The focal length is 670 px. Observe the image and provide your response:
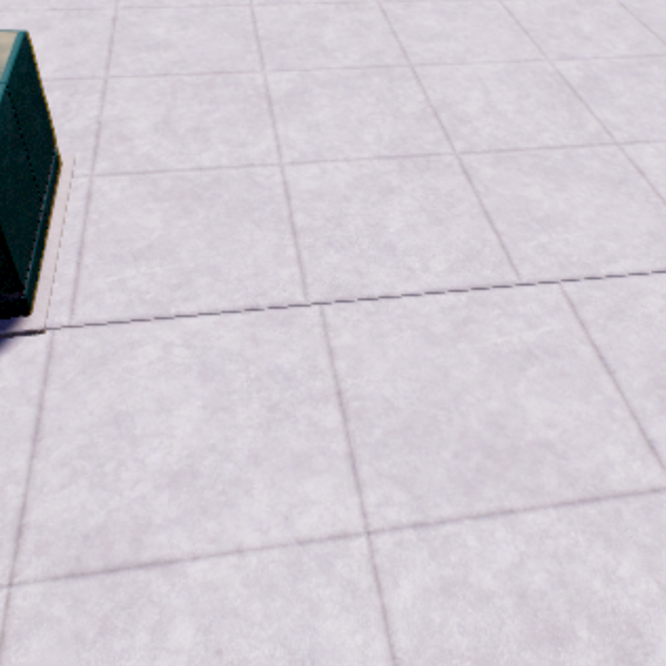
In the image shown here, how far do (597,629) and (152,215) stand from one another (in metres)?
3.08

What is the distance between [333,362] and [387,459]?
572 millimetres

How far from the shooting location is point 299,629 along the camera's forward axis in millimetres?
2765

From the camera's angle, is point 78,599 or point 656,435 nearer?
point 78,599

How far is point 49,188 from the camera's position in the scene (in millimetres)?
3938

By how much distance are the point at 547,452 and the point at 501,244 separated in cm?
136

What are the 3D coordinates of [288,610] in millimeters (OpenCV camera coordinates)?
(-172, 1026, 2803)

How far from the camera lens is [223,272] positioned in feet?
12.6

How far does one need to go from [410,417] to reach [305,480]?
595 mm

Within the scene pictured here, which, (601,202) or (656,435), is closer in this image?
(656,435)

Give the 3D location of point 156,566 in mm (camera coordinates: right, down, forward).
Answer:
(-703, 894, 2866)

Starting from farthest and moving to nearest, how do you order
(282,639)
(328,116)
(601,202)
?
1. (328,116)
2. (601,202)
3. (282,639)

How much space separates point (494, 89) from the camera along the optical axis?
524 cm

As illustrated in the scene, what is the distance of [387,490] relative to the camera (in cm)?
312

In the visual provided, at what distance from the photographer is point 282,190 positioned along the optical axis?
14.1 feet

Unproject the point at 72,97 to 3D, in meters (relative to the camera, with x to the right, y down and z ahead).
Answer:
(-1.98, -1.79, 4.83)

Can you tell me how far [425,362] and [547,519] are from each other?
35.7 inches

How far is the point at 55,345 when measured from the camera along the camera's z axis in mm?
3470

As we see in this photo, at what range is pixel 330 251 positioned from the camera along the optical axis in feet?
13.1

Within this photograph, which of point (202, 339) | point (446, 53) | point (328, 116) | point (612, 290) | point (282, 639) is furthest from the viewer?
point (446, 53)

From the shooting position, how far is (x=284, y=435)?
3.25 meters

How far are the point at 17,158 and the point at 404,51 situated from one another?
11.6ft

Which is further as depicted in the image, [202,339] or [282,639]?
[202,339]
